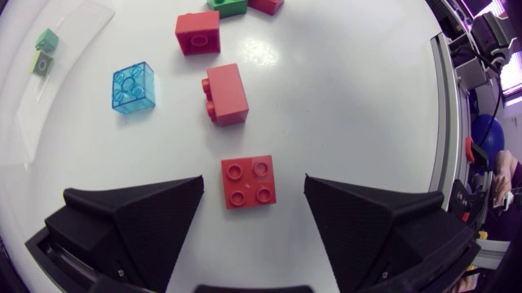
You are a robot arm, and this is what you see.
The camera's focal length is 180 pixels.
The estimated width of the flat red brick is 31 mm.
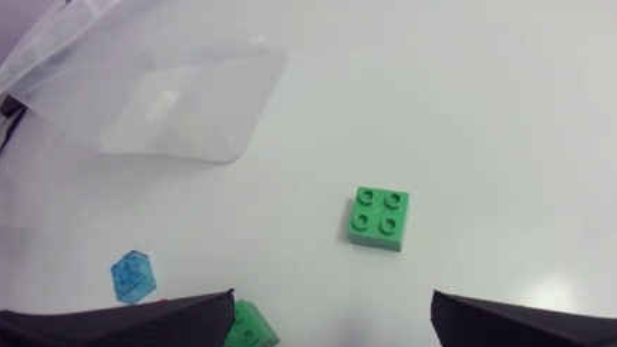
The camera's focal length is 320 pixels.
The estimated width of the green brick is 33 mm.
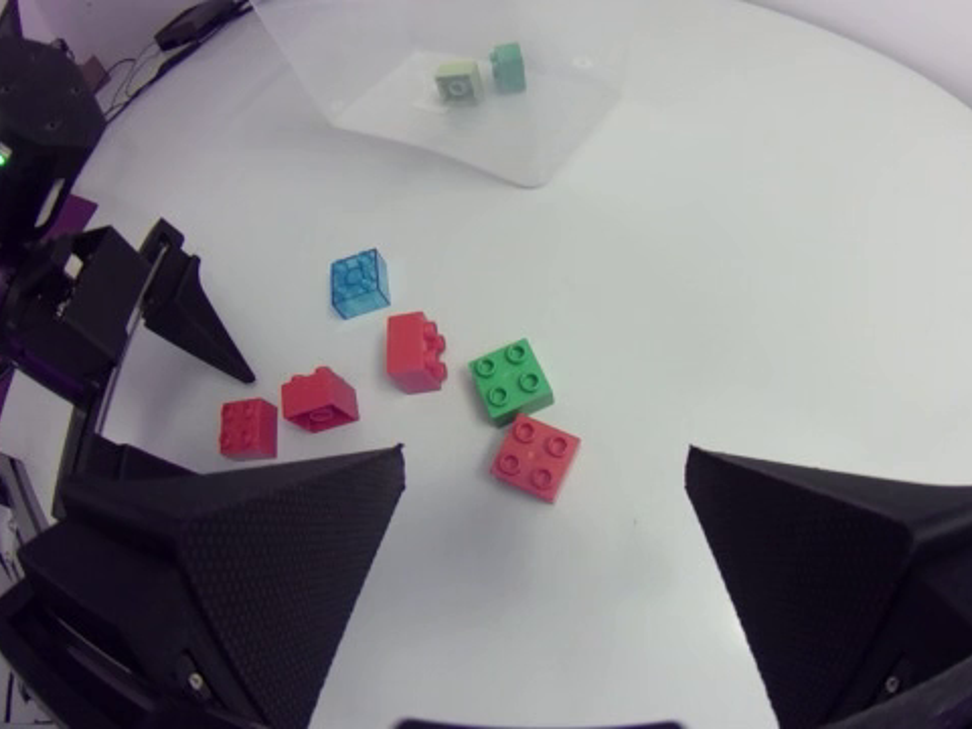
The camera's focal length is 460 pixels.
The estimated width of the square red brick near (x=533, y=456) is 32 mm.
